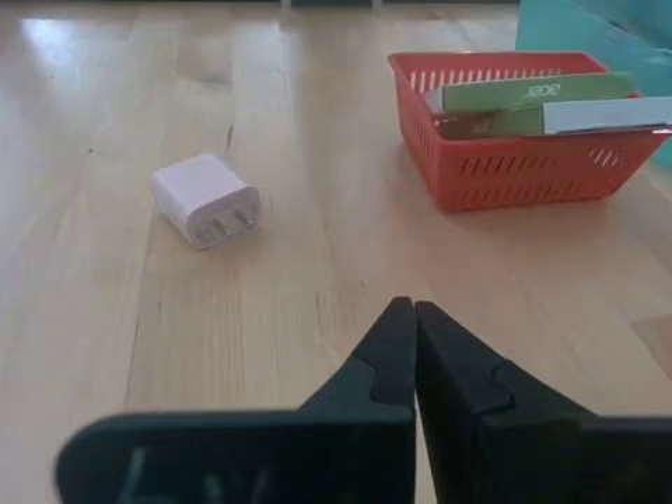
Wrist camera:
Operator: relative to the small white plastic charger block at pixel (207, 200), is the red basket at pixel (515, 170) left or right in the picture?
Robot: right
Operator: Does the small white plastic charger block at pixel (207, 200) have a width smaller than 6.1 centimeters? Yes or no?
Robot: yes
